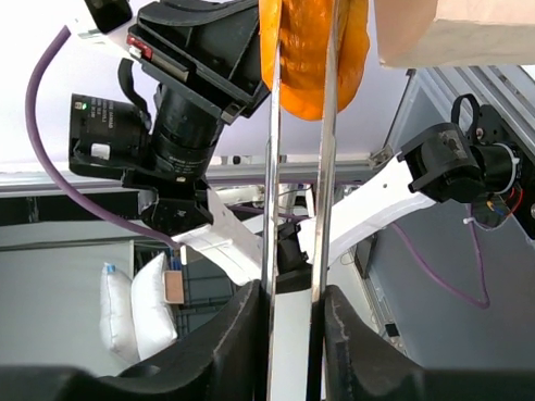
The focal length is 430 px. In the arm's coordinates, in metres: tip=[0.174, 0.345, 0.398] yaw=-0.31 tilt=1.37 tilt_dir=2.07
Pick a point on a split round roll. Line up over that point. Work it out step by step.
Split round roll: pixel (303, 0)
Where the gripper would land: right of the picture
Gap right in the picture ≈ -0.006 m
Gap up in the picture ≈ 0.099 m
Picture right, in the arm's axes = (cos(yaw), sin(yaw)) = (cos(-0.31), sin(-0.31)) = (0.952, -0.305)
Picture up, in the arm's axes = (-sin(yaw), cos(yaw)) = (0.305, 0.952)
Move = gap right · picture right + gap up · picture up = -0.006 · (0.952, -0.305) + 0.099 · (0.305, 0.952) = (0.024, 0.096) m
Target = tip + move = (0.174, 0.345) + (0.024, 0.096) = (0.198, 0.441) m
Length of the move = √(0.024² + 0.096²) = 0.099 m
Already lined up (within 0.02 m)? 0.099 ≥ 0.02, so no
